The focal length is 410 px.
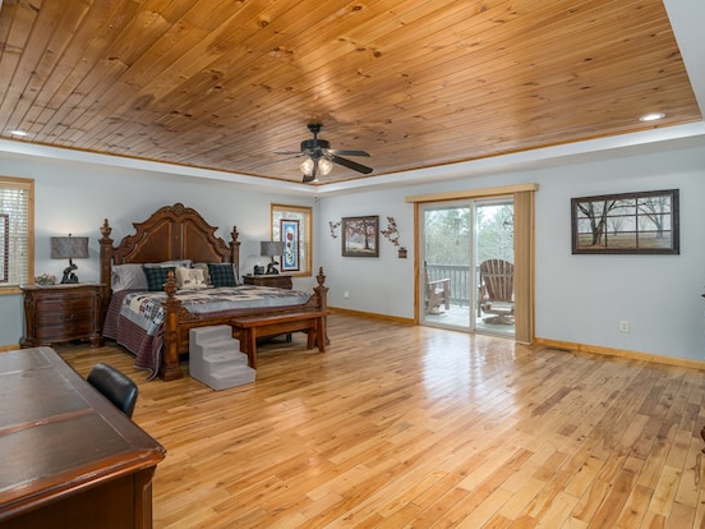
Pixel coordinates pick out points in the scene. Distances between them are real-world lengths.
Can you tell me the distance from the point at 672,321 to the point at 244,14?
5288 mm

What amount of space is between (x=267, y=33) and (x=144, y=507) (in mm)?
2359

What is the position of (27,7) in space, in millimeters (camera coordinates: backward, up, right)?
(-2022, 1315, -1663)

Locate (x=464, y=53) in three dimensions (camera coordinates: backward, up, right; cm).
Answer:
(-266, 134, 70)

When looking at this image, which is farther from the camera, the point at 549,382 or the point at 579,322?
the point at 579,322

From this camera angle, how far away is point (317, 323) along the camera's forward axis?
5171 mm

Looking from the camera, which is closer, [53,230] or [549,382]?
[549,382]

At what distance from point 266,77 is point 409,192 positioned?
178 inches

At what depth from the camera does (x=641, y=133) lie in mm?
4401

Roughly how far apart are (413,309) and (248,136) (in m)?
4.08

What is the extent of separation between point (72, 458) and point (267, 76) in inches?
105

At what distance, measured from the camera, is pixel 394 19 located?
7.37 feet

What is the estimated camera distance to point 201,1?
6.67 feet

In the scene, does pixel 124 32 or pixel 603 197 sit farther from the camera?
pixel 603 197

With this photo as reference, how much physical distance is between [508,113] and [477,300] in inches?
128

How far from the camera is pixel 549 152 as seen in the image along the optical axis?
5.03 m

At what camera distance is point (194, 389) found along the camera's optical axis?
12.3ft

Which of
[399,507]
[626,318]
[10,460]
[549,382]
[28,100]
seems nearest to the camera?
[10,460]

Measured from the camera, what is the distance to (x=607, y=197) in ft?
16.9

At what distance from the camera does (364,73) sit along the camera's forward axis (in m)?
2.91

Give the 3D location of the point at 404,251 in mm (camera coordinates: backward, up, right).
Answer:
(-7223, 233, 884)

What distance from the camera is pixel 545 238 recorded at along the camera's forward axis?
5692 millimetres

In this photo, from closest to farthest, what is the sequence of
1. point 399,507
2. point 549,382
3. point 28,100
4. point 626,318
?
point 399,507 → point 28,100 → point 549,382 → point 626,318
